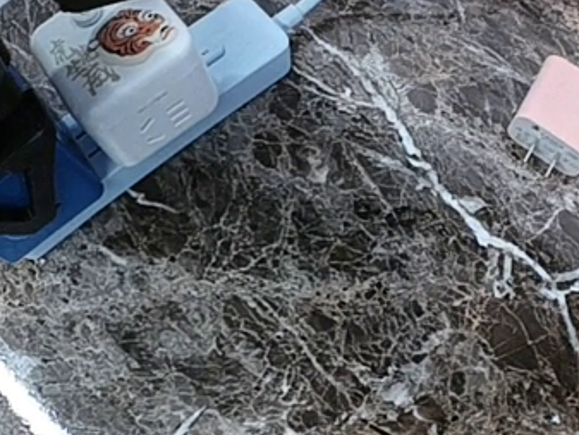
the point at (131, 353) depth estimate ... 0.268 meters
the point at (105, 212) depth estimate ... 0.289 meters
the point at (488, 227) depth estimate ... 0.273 meters
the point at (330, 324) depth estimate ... 0.266 meters
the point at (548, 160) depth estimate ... 0.276 meters
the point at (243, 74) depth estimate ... 0.275 meters
